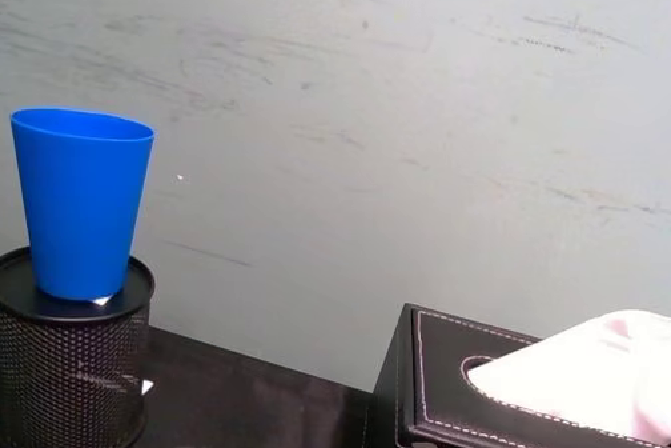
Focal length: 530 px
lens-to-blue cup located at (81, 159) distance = 218 millimetres
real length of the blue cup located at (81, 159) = 94 millimetres
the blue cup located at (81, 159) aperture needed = 51 millimetres
